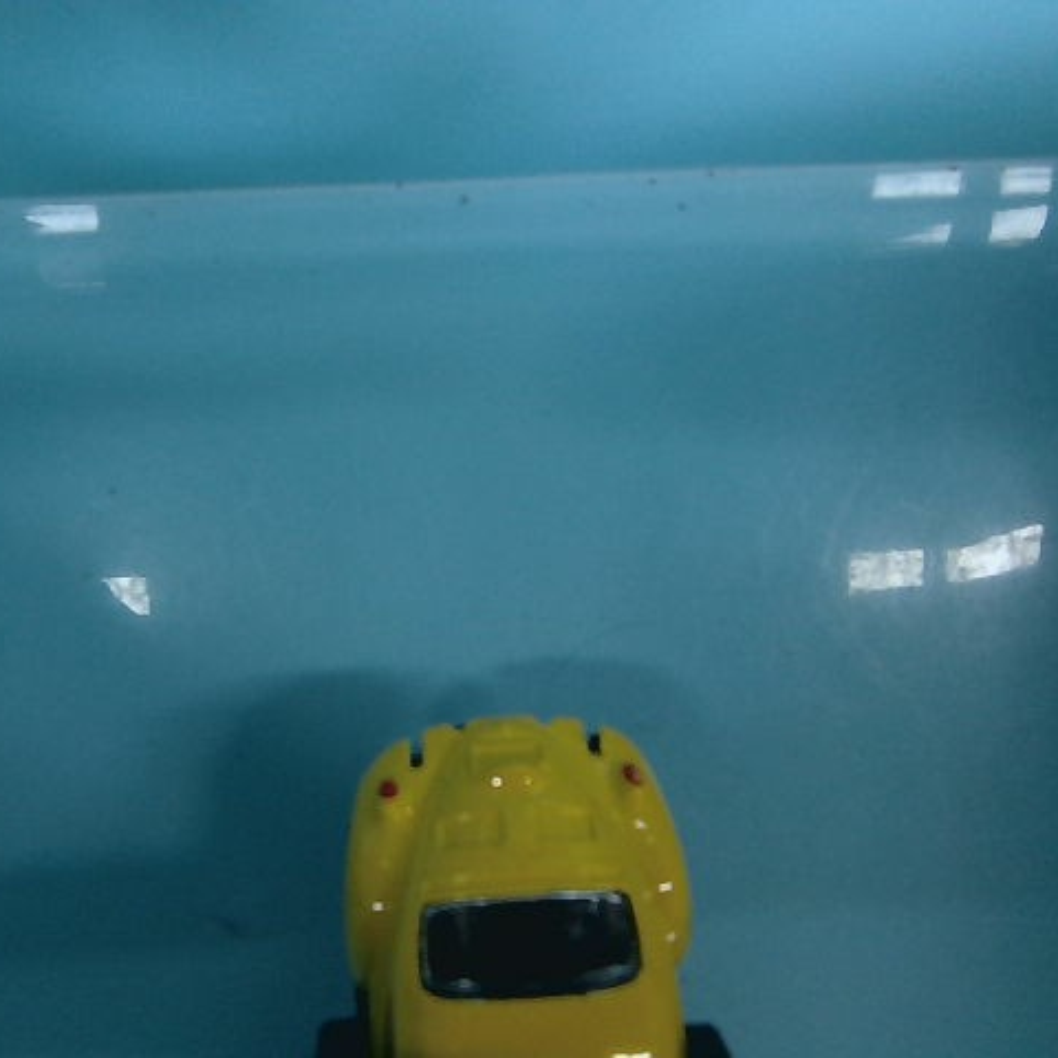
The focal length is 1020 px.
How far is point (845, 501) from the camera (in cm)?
18.0
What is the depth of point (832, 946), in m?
0.184
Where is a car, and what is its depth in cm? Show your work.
Position in the image: (519, 898)
Edges: (347, 887), (688, 887)
Size in pixels = 688 - 347 = 341 px
Physical size ≈ 4.6 cm
Distance = focal length × physical size / size in pixels = 1020 × 4.6 / 341 = 13.8 cm
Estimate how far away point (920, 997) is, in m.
0.185
